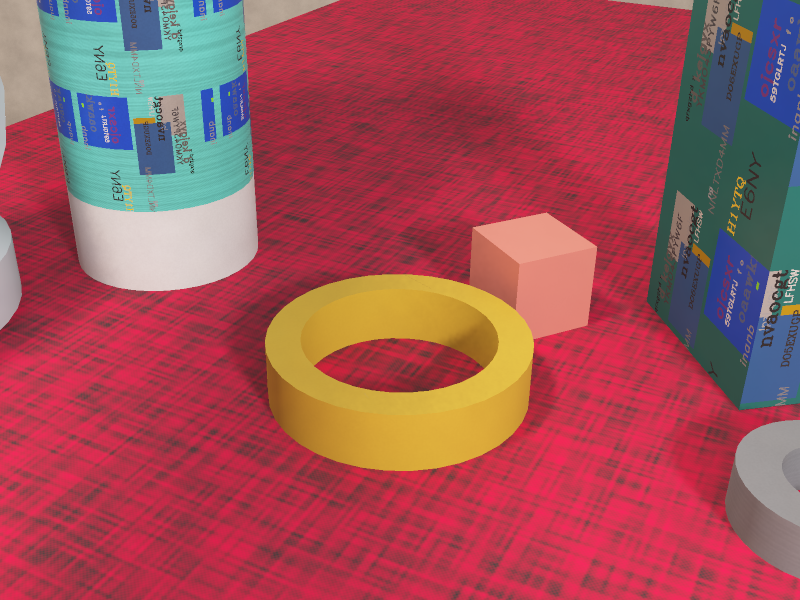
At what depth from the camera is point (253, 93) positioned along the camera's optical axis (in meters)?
0.719

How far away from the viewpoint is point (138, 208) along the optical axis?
1.430 ft

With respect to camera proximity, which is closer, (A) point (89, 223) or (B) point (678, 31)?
(A) point (89, 223)

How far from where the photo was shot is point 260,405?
0.378 metres

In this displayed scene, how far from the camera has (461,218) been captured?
1.746ft

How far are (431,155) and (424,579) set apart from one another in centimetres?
36.0

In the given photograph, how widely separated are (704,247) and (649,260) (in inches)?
3.81

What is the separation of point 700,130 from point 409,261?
157mm

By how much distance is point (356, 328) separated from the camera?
1.362 feet

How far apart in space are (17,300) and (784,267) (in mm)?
317

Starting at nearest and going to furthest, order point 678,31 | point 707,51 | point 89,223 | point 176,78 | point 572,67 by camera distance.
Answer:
point 707,51 < point 176,78 < point 89,223 < point 572,67 < point 678,31

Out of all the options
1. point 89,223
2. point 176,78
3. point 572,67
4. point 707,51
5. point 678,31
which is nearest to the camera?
point 707,51

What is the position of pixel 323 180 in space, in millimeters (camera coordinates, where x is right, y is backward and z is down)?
(-45, -576, -70)

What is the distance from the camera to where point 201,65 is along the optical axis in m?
0.417

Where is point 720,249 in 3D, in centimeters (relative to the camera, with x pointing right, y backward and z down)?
(12.4, -38.2, -2.0)

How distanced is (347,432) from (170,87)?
172 millimetres

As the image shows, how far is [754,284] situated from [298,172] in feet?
0.997

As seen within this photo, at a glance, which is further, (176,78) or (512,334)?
(176,78)

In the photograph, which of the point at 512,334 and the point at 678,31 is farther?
the point at 678,31

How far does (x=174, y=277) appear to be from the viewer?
45.5 centimetres

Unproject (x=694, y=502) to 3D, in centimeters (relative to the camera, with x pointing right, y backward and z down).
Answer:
(10.0, -33.3, 6.8)

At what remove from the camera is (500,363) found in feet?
1.188

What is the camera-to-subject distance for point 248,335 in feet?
1.388
